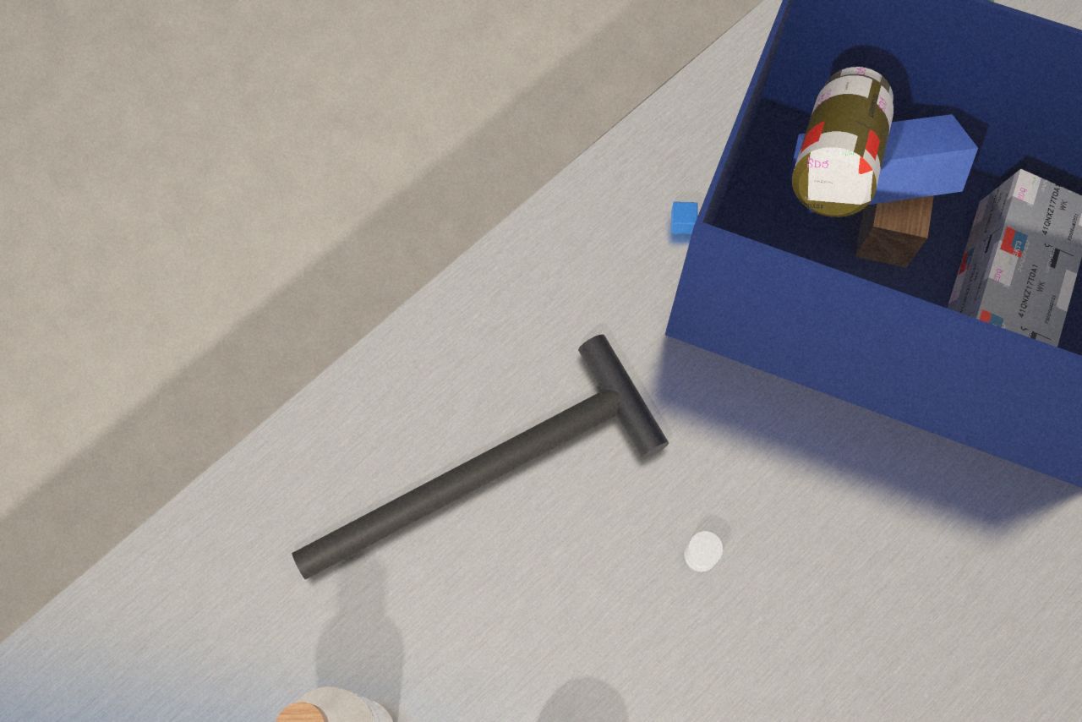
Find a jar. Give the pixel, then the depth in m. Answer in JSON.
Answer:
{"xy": [844, 143], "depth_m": 0.852}

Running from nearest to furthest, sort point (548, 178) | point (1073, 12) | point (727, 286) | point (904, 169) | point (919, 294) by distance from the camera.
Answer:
point (727, 286)
point (904, 169)
point (919, 294)
point (1073, 12)
point (548, 178)

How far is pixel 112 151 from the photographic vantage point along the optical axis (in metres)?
1.862

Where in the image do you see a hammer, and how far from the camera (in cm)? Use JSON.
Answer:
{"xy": [500, 460], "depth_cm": 97.1}

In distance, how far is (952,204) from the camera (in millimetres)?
1071

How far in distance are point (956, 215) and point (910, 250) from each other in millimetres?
83

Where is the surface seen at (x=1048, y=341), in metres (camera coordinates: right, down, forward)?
(0.413, -0.016, 0.953)

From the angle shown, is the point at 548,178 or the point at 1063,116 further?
the point at 548,178

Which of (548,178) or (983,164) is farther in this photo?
(548,178)

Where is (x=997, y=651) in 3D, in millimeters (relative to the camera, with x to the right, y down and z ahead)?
(367, 234, 943)

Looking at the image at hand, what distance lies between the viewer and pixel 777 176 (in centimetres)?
108.2

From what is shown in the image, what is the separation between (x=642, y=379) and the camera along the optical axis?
40.18 inches

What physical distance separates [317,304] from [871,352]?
1057mm

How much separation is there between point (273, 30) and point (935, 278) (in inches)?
50.51

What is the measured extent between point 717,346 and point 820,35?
276 mm

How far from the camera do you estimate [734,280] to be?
0.881m

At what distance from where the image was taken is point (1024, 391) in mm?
865

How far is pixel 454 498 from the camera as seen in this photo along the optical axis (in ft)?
3.177

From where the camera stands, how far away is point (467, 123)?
1.875 m
